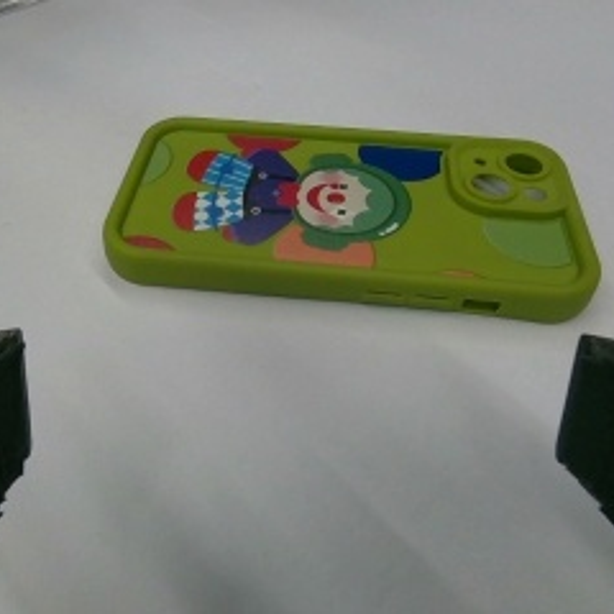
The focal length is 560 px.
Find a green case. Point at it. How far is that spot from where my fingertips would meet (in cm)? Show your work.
Where the fingertips would meet: pixel (282, 339), depth ≈ 11.2 cm
Green case: pixel (310, 211), depth ≈ 18.3 cm
Ahead = object depth - fingertip depth = 18.3 - 11.2 = 7.1 cm
Right of the fingertips ≈ 1.5 cm
Down from the fingertips ≈ -3.8 cm
Distance = √(ahead² + right² + down²) = √(7.1² + 1.5² + (-3.8)²) = 8.2 cm
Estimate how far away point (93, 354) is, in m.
0.16
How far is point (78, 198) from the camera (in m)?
0.21
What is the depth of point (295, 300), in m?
0.17
